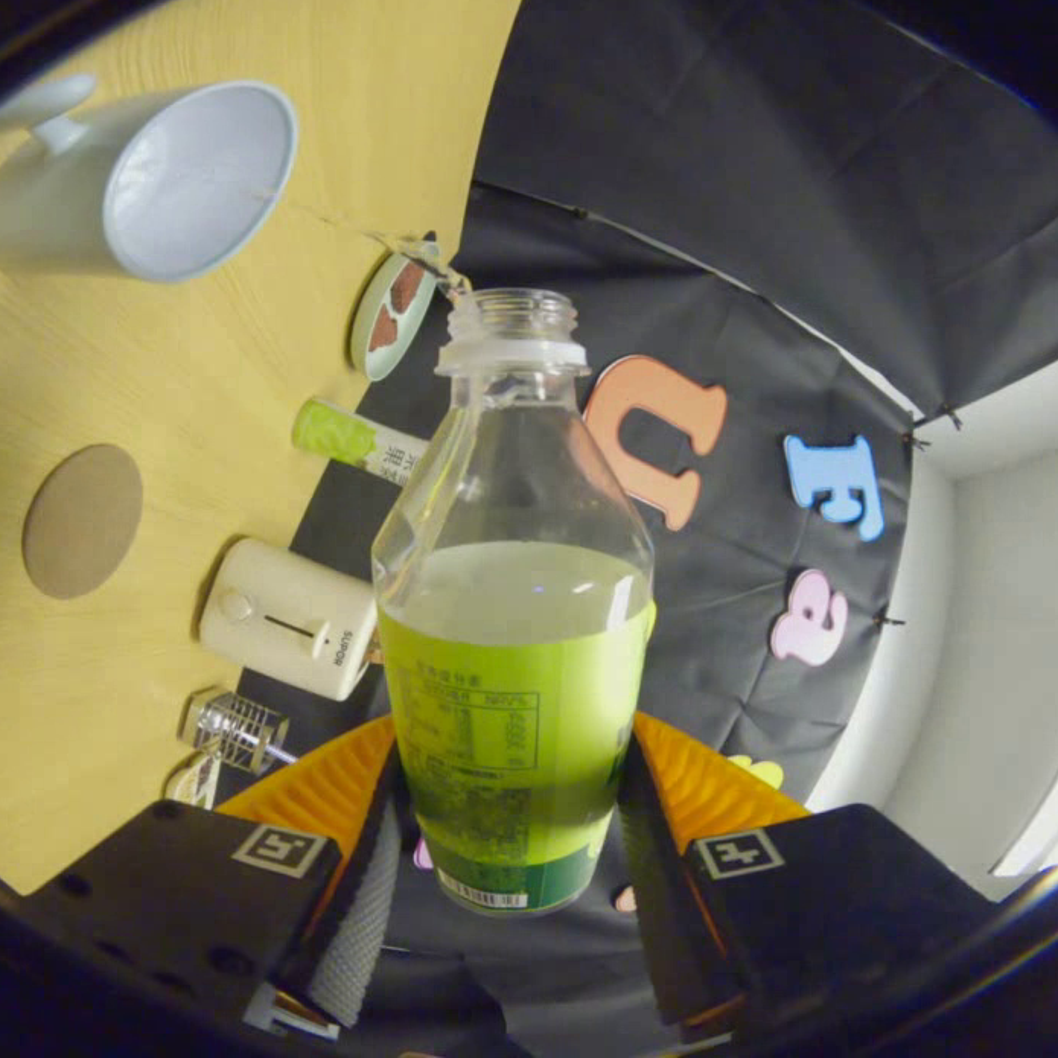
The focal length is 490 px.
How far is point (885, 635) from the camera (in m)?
1.065
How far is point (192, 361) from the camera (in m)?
0.312
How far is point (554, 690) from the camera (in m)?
0.092
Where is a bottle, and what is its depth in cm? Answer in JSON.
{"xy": [510, 550], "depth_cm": 9.4}
